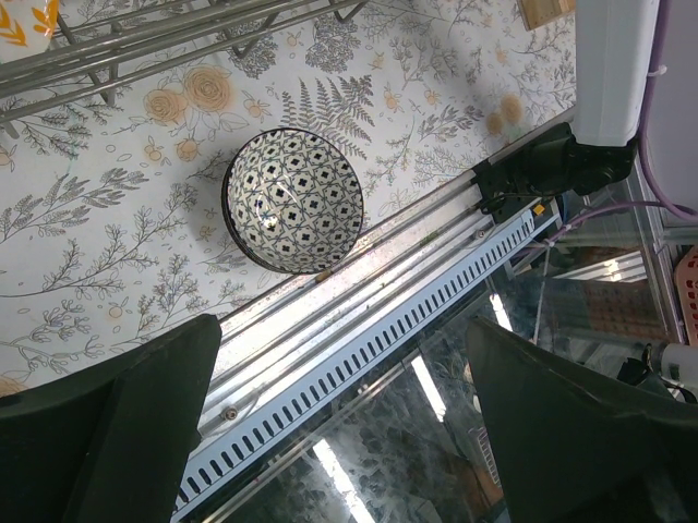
(1) Determine which is closer to the fingertips between the dish rack @ (x=85, y=60) and the floral bowl @ (x=291, y=190).
Solution: the dish rack
